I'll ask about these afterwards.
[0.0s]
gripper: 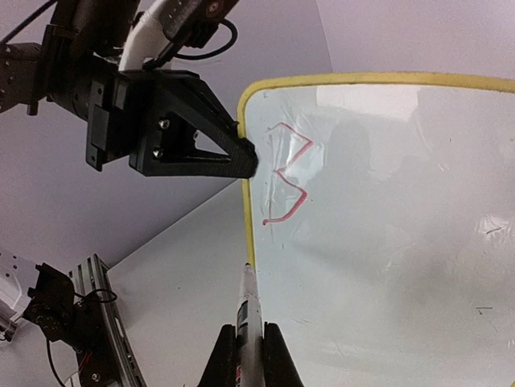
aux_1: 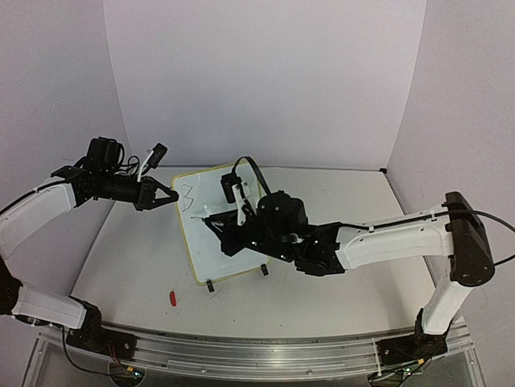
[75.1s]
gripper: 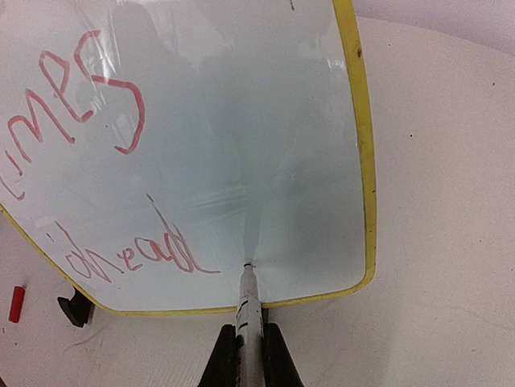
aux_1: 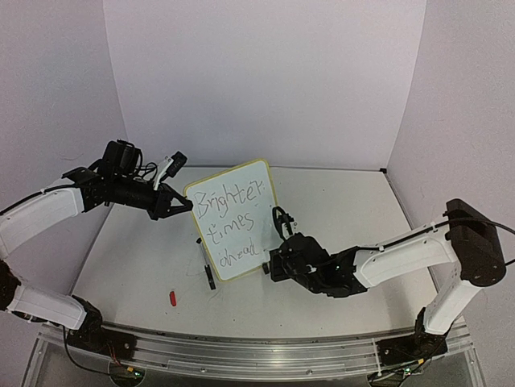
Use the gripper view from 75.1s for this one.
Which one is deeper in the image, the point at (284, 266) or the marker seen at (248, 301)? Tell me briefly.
Looks like the point at (284, 266).

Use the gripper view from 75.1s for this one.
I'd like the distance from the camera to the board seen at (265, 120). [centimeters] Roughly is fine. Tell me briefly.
9 cm or so.

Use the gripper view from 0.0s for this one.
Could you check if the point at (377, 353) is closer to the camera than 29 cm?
Yes.

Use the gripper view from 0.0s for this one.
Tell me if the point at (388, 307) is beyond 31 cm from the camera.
No.

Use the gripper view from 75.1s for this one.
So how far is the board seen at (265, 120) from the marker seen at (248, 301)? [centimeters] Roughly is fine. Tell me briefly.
About 7 cm.

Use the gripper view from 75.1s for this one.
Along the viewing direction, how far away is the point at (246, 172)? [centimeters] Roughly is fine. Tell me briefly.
About 11 cm.

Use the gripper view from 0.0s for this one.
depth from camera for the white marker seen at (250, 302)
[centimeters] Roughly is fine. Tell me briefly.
Roughly 10 cm.

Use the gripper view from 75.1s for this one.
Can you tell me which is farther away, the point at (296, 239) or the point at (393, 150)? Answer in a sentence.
The point at (393, 150) is the farther one.

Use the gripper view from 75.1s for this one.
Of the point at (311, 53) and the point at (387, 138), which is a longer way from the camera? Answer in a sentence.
The point at (387, 138) lies farther out.

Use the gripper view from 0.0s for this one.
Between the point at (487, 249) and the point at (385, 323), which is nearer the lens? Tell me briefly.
Looks like the point at (487, 249).

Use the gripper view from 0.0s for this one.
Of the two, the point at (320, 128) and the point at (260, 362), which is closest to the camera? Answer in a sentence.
That's the point at (260, 362).

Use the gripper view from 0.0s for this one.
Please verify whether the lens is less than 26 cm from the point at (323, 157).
Yes.

